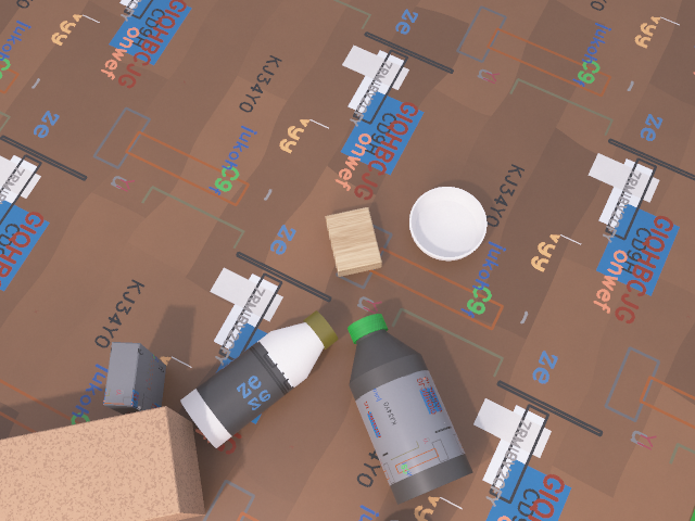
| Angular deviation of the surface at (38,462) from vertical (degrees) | 90 |
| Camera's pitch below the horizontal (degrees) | 72 |
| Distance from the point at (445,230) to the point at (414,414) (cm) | 18 |
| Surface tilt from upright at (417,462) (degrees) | 75 |
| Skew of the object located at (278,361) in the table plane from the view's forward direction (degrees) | 53 |
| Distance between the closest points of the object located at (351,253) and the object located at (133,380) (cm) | 16 |
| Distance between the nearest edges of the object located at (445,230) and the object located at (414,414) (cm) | 7 |
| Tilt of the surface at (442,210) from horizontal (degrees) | 0 |
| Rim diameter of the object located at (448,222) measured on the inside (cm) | 6 |
